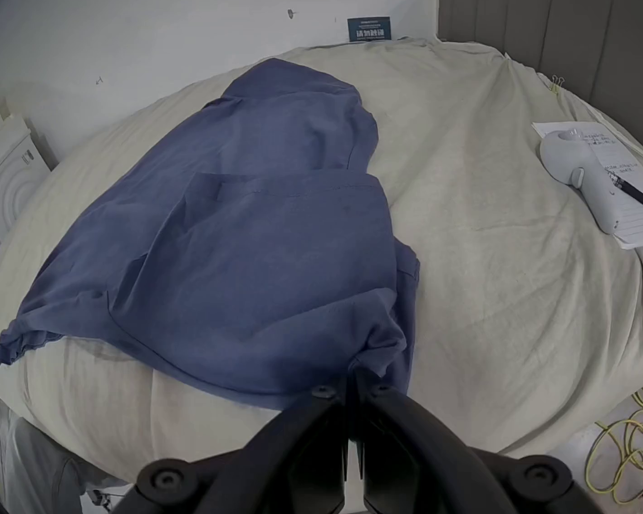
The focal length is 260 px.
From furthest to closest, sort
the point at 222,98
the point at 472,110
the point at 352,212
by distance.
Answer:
the point at 222,98
the point at 472,110
the point at 352,212

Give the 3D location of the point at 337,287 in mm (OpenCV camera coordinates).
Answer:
(9, 18, 151)

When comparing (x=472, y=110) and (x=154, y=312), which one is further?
(x=472, y=110)

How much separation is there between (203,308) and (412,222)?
15.7cm

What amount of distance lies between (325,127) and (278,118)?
0.082 meters

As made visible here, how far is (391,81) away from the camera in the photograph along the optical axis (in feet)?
1.156

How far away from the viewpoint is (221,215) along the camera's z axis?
7.85 inches

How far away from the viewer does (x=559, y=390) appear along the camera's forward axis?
9.2cm

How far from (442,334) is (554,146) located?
0.789ft

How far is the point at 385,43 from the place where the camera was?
0.683 m

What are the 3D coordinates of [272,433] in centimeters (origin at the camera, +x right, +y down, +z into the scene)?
(-1.6, 5.0, 6.2)

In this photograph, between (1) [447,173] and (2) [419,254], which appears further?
(1) [447,173]

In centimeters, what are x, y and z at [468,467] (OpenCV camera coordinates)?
(3.3, 5.0, 4.0)

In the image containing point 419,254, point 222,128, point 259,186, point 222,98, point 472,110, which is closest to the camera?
point 419,254

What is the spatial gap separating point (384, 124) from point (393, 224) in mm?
161

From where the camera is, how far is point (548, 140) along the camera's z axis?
0.184 m

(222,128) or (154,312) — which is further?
(222,128)

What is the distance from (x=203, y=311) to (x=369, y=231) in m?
0.124

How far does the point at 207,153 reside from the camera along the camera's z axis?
0.961 ft

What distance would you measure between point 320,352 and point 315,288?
1.61 inches

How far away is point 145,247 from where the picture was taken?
0.215 m

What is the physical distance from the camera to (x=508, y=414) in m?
0.097

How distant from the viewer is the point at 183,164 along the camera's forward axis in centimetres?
29.4
